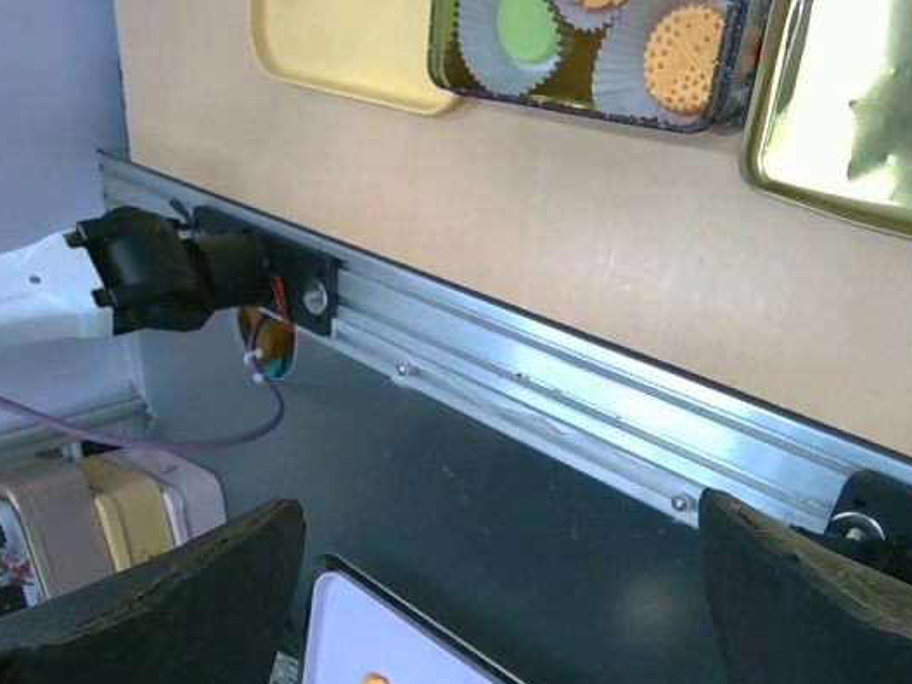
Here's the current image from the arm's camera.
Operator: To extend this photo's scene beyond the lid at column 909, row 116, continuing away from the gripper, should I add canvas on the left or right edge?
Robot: Right
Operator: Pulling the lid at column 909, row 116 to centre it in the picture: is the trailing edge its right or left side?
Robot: Right
